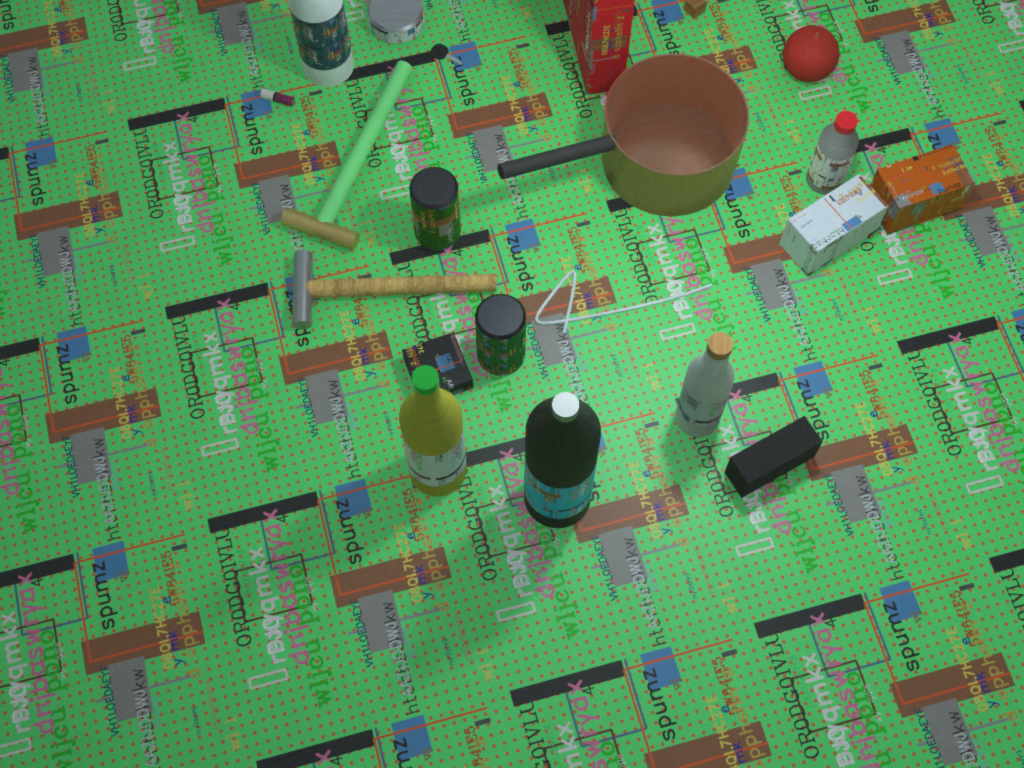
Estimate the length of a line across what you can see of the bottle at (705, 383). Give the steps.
Physical size ≈ 5.8 cm
Edge pixels: (685, 377), (730, 391)
Size in pixels = √((730 - 685)² + (391 - 377)²) = 47 px
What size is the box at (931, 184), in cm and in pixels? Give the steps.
Physical size ≈ 12.6 cm
Edge pixels: (885, 201), (969, 172)
Size in pixels = √((969 - 885)² + (201 - 172)²) = 89 px
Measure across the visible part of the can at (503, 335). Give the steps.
Physical size ≈ 6.3 cm
Edge pixels: (476, 335), (525, 335)
Size in pixels = 525 - 476 = 49 px
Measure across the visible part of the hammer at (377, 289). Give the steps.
Physical size ≈ 27.9 cm
Edge pixels: (293, 289), (496, 289)
Size in pixels = 496 - 293 = 203 px
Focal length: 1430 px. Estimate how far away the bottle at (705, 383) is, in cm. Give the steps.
Distance from the camera = focal length · physical size / size in pixels = 1430 · 5.8 / 47 = 176.5 cm
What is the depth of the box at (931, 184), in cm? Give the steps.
Distance from the camera = focal length · physical size / size in pixels = 1430 · 12.6 / 89 = 202.4 cm
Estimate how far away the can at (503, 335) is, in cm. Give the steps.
Distance from the camera = focal length · physical size / size in pixels = 1430 · 6.3 / 49 = 183.9 cm
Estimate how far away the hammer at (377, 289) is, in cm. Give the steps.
Distance from the camera = focal length · physical size / size in pixels = 1430 · 27.9 / 203 = 196.5 cm
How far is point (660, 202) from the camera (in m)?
2.003
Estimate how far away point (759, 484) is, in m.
1.853
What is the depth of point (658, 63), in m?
2.021
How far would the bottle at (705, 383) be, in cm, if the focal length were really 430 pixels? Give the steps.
Distance from the camera = focal length · physical size / size in pixels = 430 · 5.8 / 47 = 53.1 cm
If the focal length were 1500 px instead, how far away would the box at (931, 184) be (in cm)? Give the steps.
Distance from the camera = focal length · physical size / size in pixels = 1500 · 12.6 / 89 = 212.4 cm
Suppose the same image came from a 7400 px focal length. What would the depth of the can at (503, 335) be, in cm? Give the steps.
Distance from the camera = focal length · physical size / size in pixels = 7400 · 6.3 / 49 = 951.4 cm
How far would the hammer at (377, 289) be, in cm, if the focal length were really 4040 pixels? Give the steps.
Distance from the camera = focal length · physical size / size in pixels = 4040 · 27.9 / 203 = 555.3 cm
